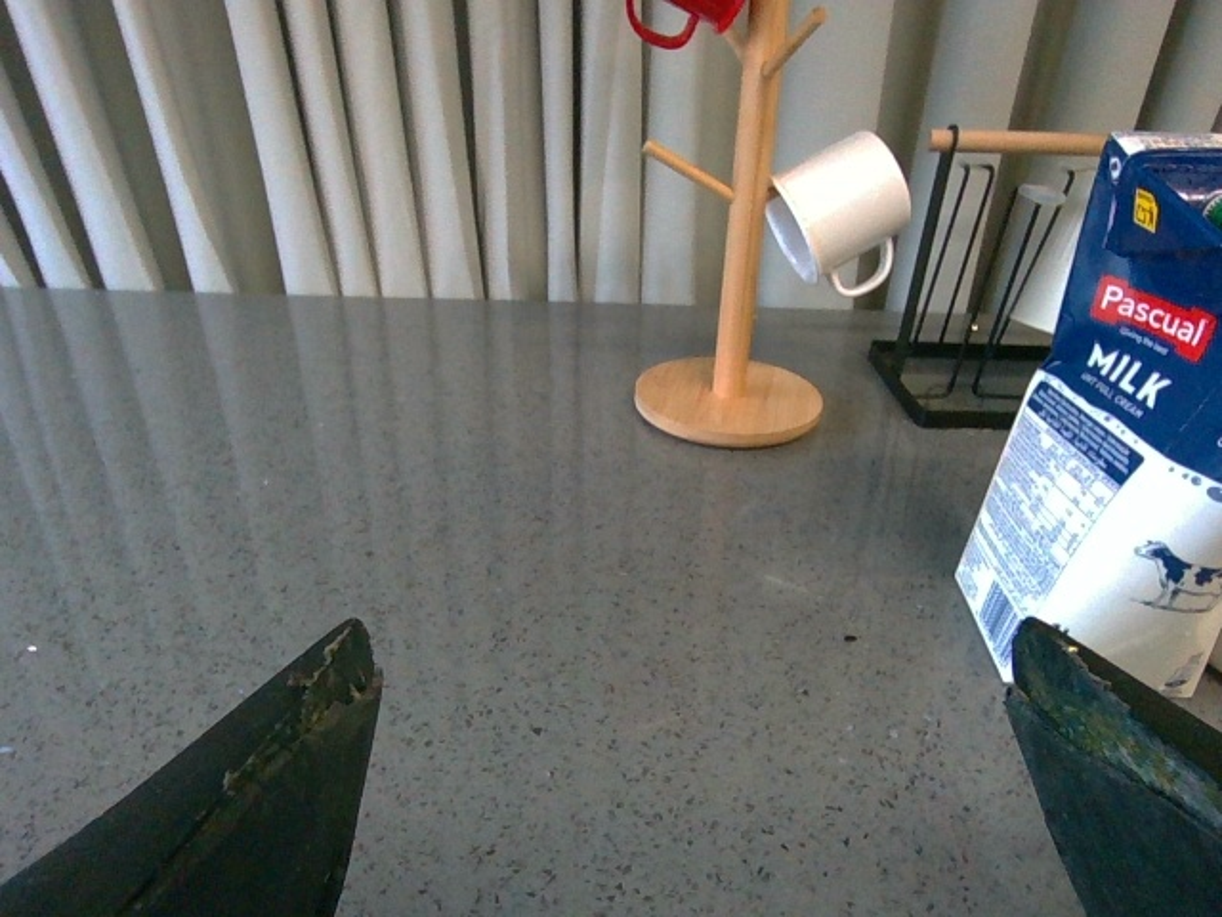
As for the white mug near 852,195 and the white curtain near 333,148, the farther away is the white curtain.
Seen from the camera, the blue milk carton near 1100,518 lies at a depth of ten inches.
